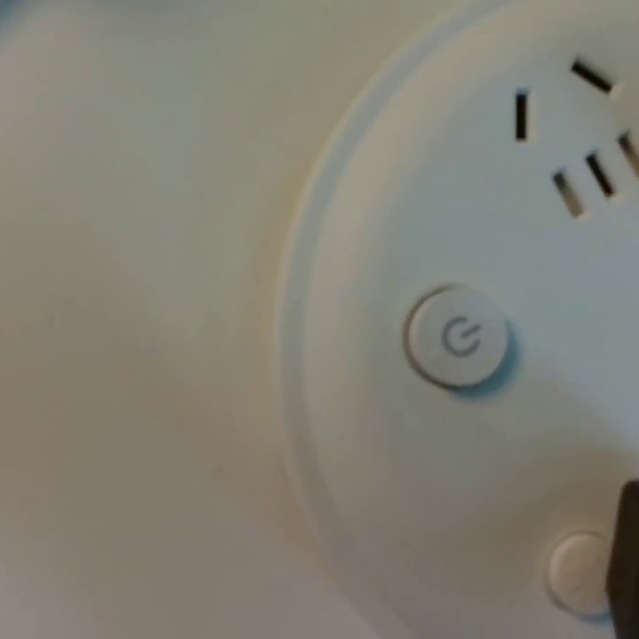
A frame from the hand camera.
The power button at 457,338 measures 1.5 centimeters across.
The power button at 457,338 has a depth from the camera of 11.6 centimeters.
